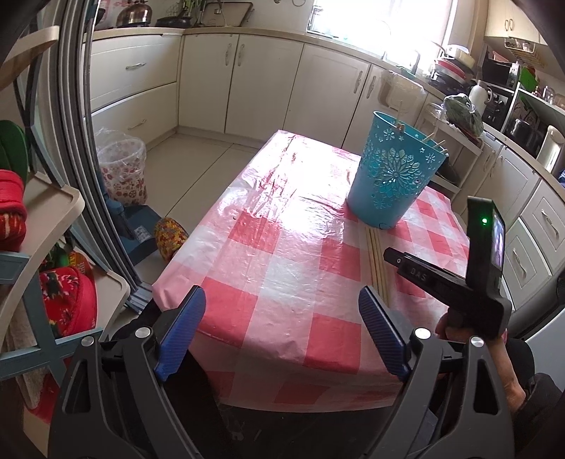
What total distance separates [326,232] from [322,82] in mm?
1076

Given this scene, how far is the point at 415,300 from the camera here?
239 mm

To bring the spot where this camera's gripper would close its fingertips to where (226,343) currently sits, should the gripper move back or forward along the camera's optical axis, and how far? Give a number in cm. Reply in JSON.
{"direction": "forward", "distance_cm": 3.5}

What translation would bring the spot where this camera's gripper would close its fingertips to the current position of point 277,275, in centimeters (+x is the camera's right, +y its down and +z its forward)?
(-0.4, 1.3, 9.4)

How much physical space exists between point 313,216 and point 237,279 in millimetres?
151

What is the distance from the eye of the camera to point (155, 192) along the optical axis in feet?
2.99

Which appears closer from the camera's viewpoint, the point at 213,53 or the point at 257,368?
the point at 257,368

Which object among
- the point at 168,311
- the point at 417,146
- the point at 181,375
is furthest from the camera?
the point at 417,146

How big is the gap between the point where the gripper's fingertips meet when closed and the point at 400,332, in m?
0.08

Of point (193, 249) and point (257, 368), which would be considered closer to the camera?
point (257, 368)

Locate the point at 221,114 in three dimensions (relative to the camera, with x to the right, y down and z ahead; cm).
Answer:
(-37.5, -73.2, 121.0)

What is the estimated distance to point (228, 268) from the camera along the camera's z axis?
8.47 inches

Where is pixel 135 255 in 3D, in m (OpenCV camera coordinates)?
(-0.486, 0.087, 0.604)

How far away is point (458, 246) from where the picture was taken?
0.35 meters

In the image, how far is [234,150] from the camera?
1.30m

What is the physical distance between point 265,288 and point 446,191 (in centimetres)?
133.5

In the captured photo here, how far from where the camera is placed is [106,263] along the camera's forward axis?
40.5 cm

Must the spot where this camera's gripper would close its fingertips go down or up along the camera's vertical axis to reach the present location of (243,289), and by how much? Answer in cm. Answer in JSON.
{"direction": "down", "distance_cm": 2.3}

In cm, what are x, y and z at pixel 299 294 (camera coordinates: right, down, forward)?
(1.9, 6.6, 21.4)

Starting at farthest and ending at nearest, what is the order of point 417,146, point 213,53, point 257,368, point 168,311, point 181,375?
point 213,53 → point 417,146 → point 181,375 → point 257,368 → point 168,311

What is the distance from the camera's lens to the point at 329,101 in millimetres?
1049

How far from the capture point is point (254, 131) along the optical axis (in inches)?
49.81

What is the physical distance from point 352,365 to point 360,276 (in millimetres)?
114

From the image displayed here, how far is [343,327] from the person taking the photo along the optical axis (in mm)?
195

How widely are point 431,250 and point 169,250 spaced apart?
0.67m

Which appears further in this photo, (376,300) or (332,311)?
(332,311)

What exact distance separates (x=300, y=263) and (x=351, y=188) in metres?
0.17
